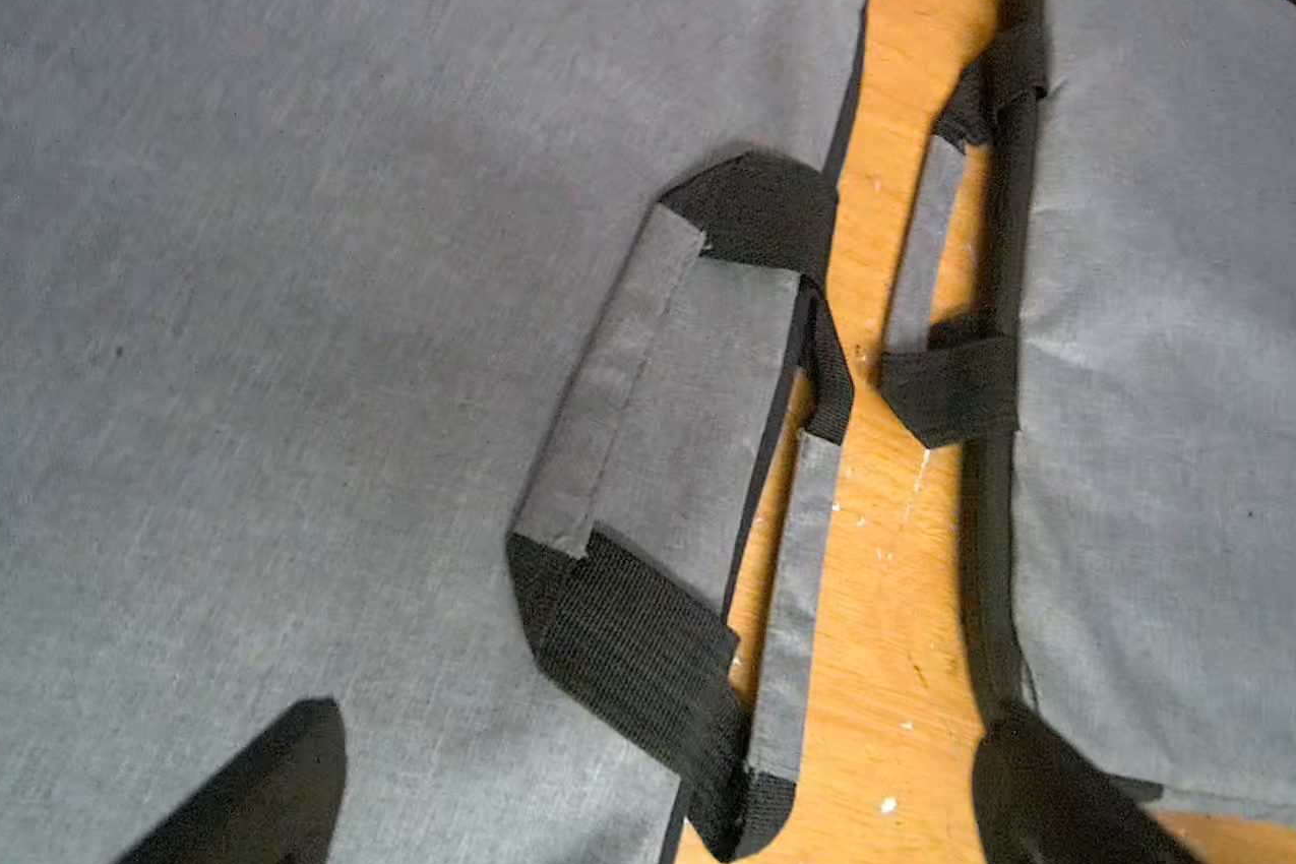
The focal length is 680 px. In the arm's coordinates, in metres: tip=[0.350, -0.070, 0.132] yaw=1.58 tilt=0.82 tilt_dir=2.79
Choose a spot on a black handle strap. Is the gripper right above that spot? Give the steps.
Black handle strap: at (631, 642)
Going straight down, the gripper lands at: (512, 649)
Gap right in the image: about 0.029 m
Gap up in the image: about 0.001 m
Image right, in the arm's axes = (cos(yaw), sin(yaw)) = (cos(1.58), sin(1.58)) = (-0.009, 1.000)
Image up, in the arm's axes = (-sin(yaw), cos(yaw)) = (-1.000, -0.009)
Move = gap right * image right + gap up * image up = 0.029 * (-0.009, 1.000) + 0.001 * (-1.000, -0.009) = (-0.001, 0.029) m
Goal = tip + move = (0.350, -0.070) + (-0.001, 0.029) = (0.349, -0.041) m
Length of the move = sqrt((-0.001)^2 + 0.029^2) = 0.029 m
Lined up (within 0.02 m)? 0.029 >= 0.02, so no
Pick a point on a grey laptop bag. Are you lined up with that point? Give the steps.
Grey laptop bag: at (1200, 384)
Going straight down, the gripper lands at: (512, 649)
Gap right in the image: about 0.276 m
Gap up in the image: about 0.082 m
Image right, in the arm's axes = (cos(yaw), sin(yaw)) = (cos(1.58), sin(1.58)) = (-0.009, 1.000)
Image up, in the arm's axes = (-sin(yaw), cos(yaw)) = (-1.000, -0.009)
Move = gap right * image right + gap up * image up = 0.276 * (-0.009, 1.000) + 0.082 * (-1.000, -0.009) = (-0.084, 0.275) m
Goal = tip + move = (0.350, -0.070) + (-0.084, 0.275) = (0.266, 0.205) m
Length of the move = sqrt((-0.084)^2 + 0.275^2) = 0.288 m
Lined up (within 0.02 m)? 0.288 >= 0.02, so no
